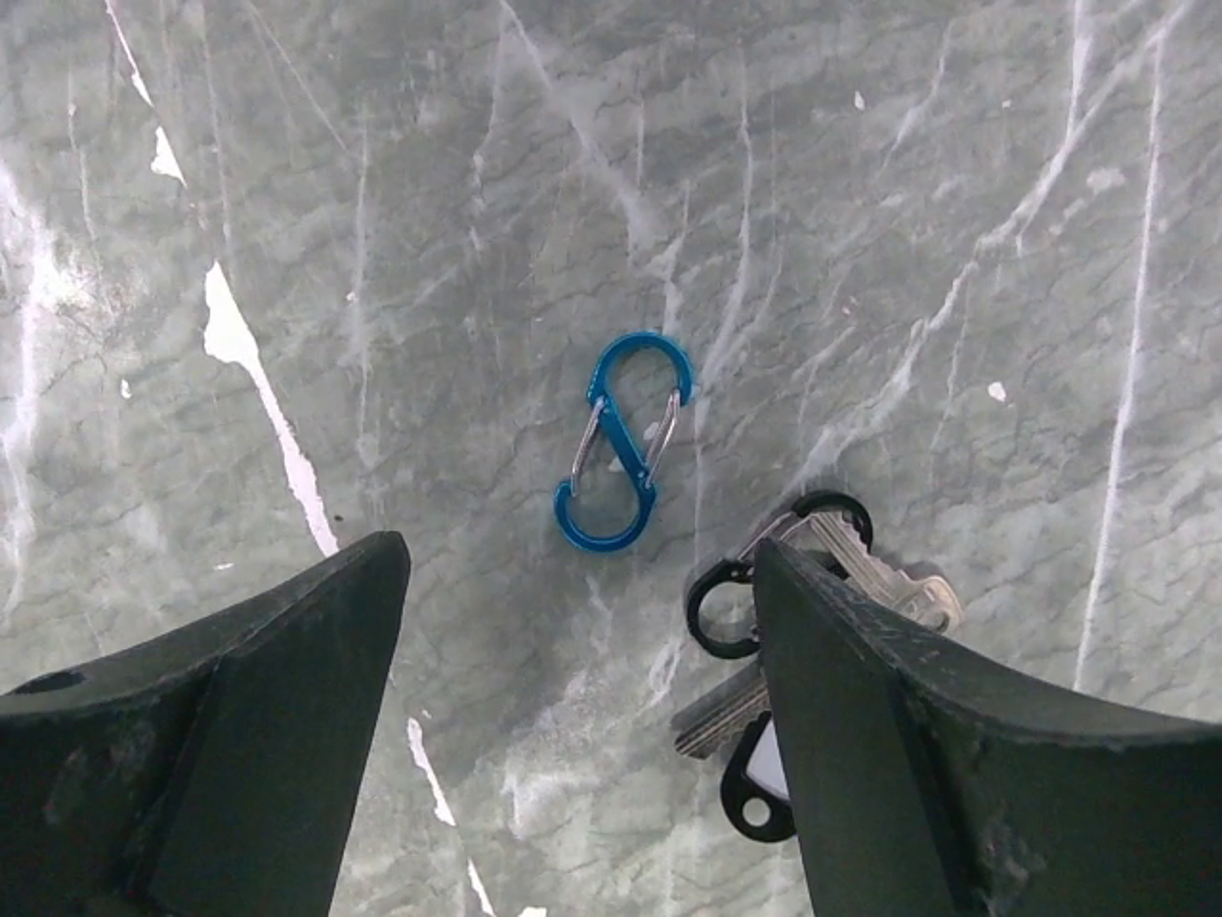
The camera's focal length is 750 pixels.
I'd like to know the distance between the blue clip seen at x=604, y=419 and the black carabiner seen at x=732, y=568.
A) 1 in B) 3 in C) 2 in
C
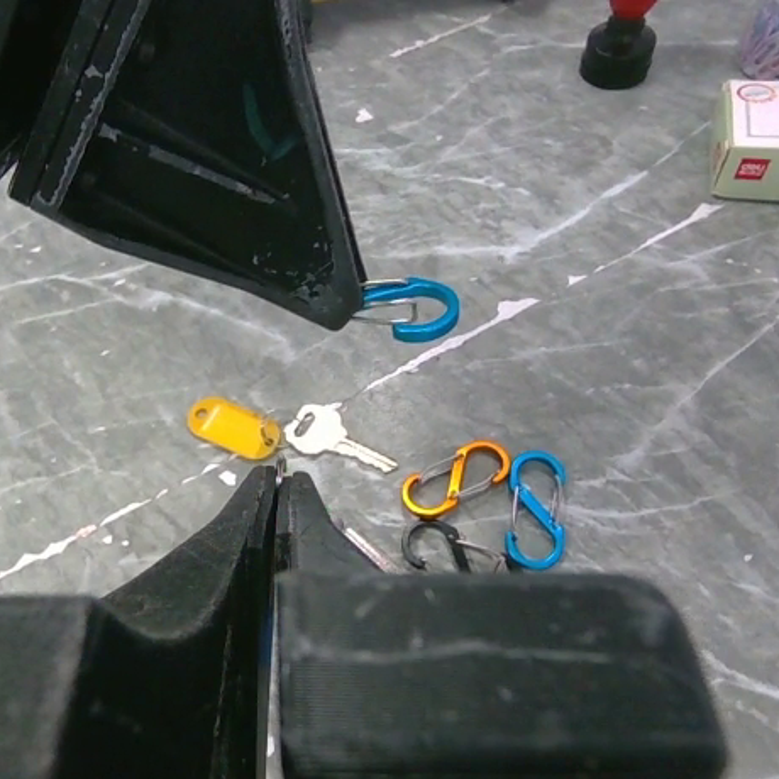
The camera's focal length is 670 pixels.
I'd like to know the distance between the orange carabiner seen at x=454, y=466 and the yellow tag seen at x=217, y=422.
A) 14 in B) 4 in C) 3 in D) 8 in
B
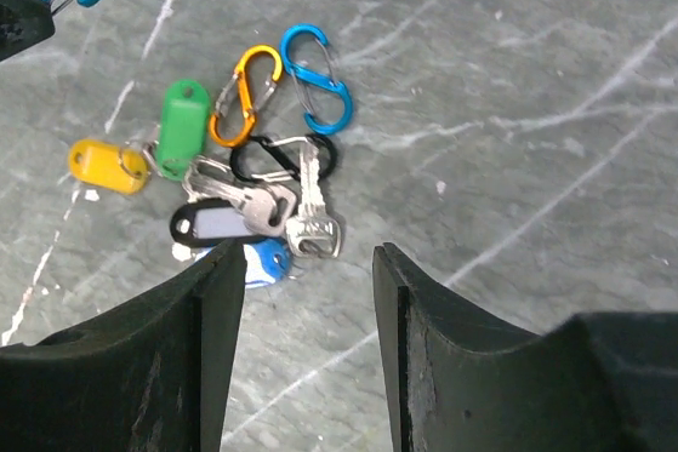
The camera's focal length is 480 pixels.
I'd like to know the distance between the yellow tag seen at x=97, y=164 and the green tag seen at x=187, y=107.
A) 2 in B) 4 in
A
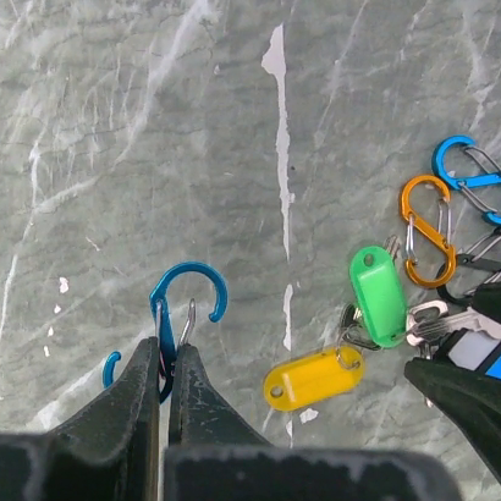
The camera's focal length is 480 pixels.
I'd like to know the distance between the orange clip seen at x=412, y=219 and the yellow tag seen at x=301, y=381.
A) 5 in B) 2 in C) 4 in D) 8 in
C
